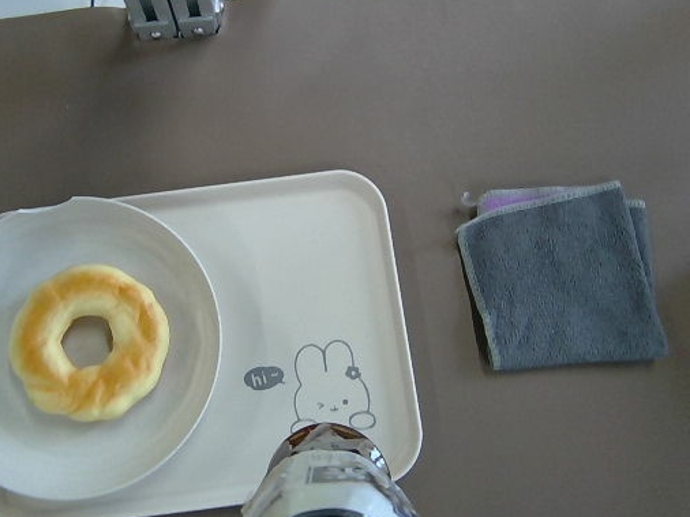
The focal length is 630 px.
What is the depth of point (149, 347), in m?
0.425
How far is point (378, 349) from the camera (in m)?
0.452
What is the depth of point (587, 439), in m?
0.441
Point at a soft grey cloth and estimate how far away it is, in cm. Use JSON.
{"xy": [555, 255], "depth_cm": 45.6}
